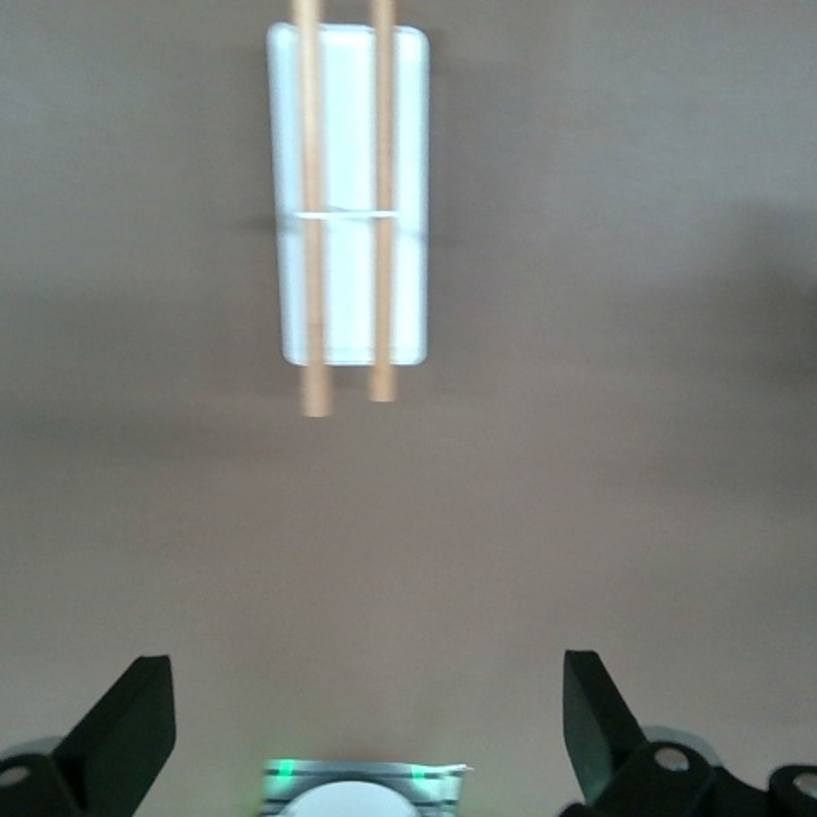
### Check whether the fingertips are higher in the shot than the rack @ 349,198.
No.

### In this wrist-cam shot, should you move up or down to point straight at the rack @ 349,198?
Up in the wrist-cam view.

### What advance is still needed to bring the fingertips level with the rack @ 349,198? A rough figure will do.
34 centimeters or so.

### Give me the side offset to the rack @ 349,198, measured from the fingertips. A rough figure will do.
About 4 centimeters to the left, I think.

